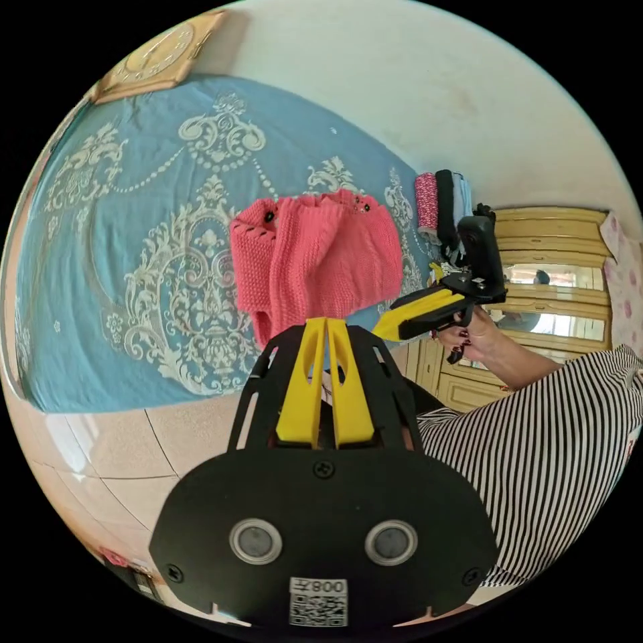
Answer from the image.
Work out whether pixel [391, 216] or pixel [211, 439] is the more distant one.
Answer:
pixel [211, 439]
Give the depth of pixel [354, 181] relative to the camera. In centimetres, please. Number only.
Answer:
50.3
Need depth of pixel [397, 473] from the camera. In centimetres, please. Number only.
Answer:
4.5
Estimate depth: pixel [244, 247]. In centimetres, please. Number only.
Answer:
32.7
